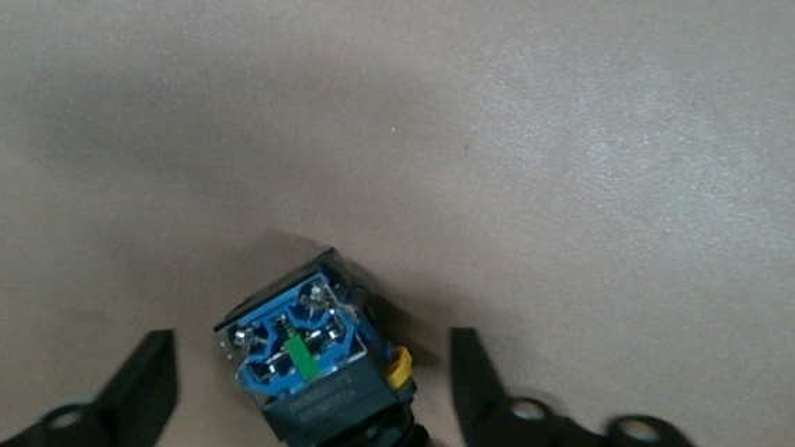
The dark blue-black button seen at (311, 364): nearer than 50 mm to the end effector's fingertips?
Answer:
Yes.
